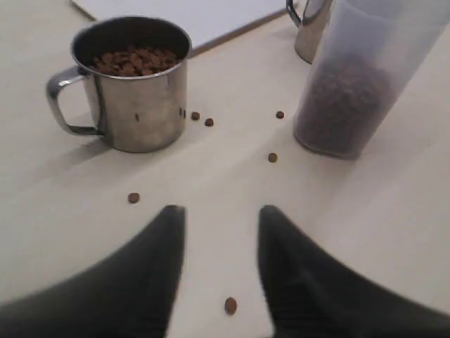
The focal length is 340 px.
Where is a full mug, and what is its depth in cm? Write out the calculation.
Position in the image: (133, 81)
Opposite edges: (51, 78), (186, 88)
Size in pixels = √((186 − 51)² + (88 − 78)²) = 135 px
Actual size ≈ 9.2 cm
Distance from the camera = focal length × actual size / size in pixels = 340 × 9.2 / 135 = 23.2 cm
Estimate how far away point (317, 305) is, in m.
0.06
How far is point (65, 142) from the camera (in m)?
0.28
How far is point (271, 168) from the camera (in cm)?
27.7
